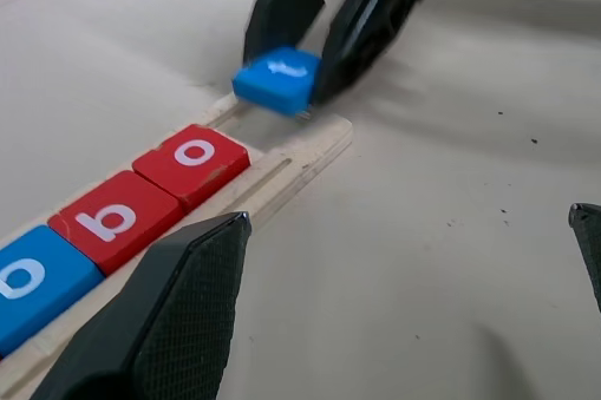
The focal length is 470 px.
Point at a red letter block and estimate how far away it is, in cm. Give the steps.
Position in the image: (196, 162)
Endpoints: (160, 188), (225, 137)
Size in the image = sqrt((225 - 160)**2 + (188 - 137)**2) = 83 px
True size ~ 3.1 cm
Depth = focal length * true size / size in the image = 470 * 3.1 / 83 = 17.6 cm
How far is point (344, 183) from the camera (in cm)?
17.4
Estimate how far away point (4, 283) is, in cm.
13.1
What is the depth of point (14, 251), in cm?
13.9
